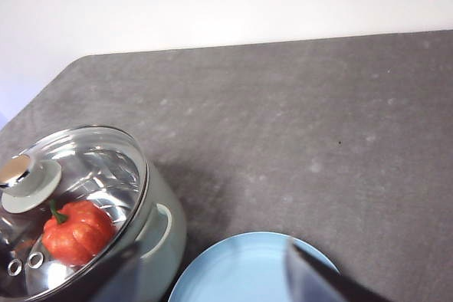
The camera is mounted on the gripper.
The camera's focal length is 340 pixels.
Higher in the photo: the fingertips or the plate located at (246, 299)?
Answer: the fingertips
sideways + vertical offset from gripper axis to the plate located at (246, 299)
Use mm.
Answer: 38 millimetres right, then 193 millimetres down
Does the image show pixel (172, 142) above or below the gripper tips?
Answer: above
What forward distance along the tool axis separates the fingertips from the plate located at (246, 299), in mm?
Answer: 203 millimetres
